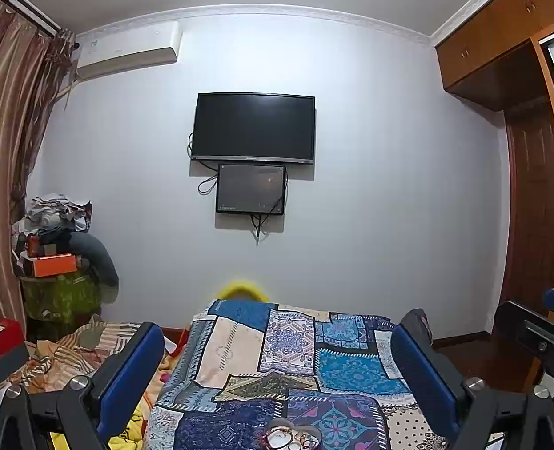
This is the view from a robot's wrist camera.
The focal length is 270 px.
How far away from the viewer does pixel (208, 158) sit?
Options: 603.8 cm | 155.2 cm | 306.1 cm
155.2 cm
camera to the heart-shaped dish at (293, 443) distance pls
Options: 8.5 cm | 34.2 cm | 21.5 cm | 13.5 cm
34.2 cm
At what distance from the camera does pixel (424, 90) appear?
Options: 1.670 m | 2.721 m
1.670 m
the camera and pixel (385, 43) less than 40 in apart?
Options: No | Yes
No
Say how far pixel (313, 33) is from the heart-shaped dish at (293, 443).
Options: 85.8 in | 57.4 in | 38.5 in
85.8 in
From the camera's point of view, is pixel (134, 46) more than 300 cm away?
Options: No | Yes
No
